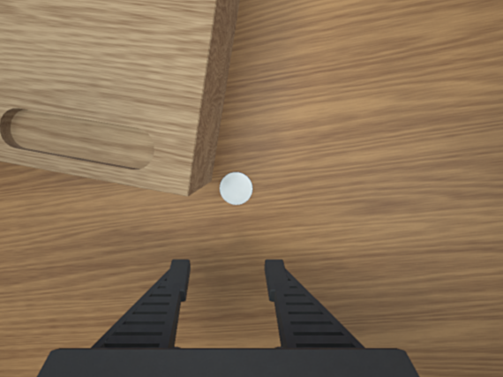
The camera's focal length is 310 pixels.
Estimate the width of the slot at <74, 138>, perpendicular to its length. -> 2 centimetres.
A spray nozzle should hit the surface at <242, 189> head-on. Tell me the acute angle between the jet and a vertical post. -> 0°.
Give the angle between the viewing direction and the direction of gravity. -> 9°.
